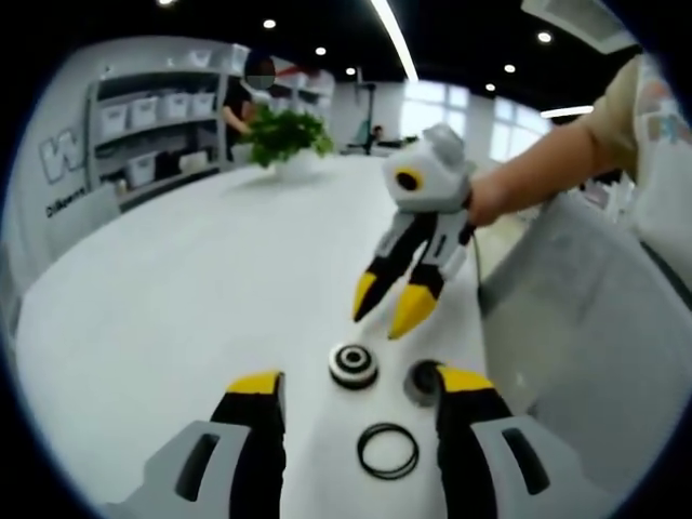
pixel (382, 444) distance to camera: 13.3 cm
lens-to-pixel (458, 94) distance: 333.8 cm
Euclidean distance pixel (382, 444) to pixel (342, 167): 119.8 cm
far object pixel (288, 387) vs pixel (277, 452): pixel (288, 387)
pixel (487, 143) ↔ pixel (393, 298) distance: 492.5 cm
